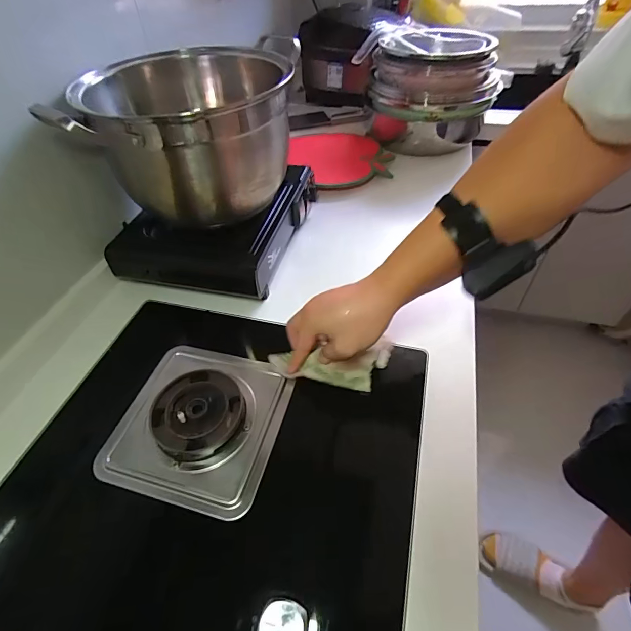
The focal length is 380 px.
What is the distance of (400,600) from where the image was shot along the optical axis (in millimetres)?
773

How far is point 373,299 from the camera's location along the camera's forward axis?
406 millimetres

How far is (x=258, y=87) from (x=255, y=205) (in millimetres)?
240

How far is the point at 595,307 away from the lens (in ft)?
4.801

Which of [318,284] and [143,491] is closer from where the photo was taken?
[143,491]

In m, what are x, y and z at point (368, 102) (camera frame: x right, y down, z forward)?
(0.135, -0.544, 0.965)

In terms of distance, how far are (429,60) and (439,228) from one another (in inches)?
25.12

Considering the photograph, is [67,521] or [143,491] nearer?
[143,491]

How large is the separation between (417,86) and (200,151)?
1.995 ft

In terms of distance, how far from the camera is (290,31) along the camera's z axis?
5.088ft

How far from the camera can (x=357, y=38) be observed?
1.014m

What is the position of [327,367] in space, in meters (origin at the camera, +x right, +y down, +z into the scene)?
(0.015, 0.065, 0.479)

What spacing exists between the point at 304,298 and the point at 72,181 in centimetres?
47.2

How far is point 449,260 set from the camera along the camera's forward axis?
0.388 m

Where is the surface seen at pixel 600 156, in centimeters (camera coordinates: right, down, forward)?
(25.0, -14.0, 33.6)

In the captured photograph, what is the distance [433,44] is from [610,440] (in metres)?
0.944

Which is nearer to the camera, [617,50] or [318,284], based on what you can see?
[617,50]

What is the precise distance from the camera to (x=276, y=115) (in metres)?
0.521

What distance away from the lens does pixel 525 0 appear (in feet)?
5.886

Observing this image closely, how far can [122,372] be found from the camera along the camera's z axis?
2.740 ft

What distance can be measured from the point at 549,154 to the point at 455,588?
422 mm

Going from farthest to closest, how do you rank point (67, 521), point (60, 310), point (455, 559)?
point (67, 521)
point (60, 310)
point (455, 559)

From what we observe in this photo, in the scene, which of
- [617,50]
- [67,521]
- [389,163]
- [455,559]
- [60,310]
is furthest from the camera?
[389,163]
